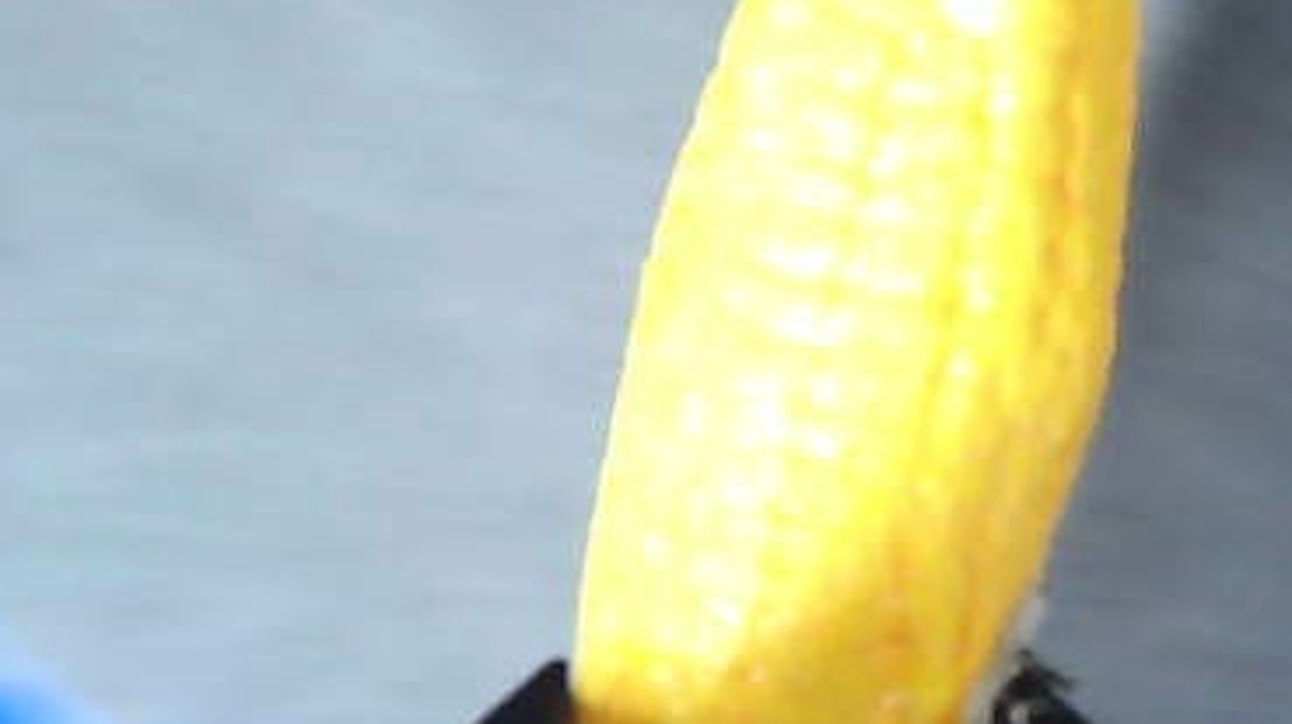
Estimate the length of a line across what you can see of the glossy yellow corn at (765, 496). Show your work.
Real size ≈ 3.3 cm
Edge pixels: (607, 463), (1046, 555)
Size in the image = √((1046 − 607)² + (555 − 463)²) = 449 px
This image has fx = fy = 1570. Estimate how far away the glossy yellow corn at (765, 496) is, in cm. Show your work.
Depth = focal length × real size ÷ size in the image = 1570 × 3.3 ÷ 449 = 11.5 cm
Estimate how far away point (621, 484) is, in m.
0.12
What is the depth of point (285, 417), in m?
0.22
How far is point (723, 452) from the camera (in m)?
0.11
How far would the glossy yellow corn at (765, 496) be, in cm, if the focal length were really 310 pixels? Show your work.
Depth = focal length × real size ÷ size in the image = 310 × 3.3 ÷ 449 = 2.3 cm
